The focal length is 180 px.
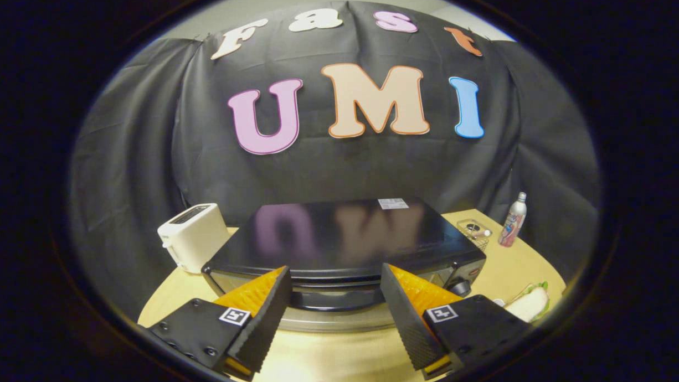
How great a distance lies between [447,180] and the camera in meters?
0.603

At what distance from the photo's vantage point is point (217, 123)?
0.513 m

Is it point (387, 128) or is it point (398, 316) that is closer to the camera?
point (398, 316)

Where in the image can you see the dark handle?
(338, 299)

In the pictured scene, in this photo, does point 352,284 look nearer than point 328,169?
Yes

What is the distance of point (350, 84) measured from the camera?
1.539 ft

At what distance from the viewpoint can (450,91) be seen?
47.9 centimetres

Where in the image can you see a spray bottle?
(513,220)

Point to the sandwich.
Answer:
(530,304)

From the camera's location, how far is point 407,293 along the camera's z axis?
8.9cm

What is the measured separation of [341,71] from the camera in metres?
0.447

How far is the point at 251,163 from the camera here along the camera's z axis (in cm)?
56.6

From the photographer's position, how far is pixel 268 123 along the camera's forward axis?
1.704ft

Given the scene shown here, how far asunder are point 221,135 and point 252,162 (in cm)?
18.5

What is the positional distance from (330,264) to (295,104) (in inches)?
20.75

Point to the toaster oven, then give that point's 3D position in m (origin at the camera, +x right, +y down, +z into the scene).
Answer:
[340, 242], at (0.002, 0.068, 0.201)

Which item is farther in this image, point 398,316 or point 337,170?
point 337,170

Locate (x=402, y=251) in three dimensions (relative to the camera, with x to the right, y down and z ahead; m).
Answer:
(0.068, 0.073, 0.175)

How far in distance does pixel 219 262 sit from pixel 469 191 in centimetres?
83.0

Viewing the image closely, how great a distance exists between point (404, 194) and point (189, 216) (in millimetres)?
688

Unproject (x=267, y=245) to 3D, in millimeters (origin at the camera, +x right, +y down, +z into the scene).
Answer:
(-88, 75, 200)
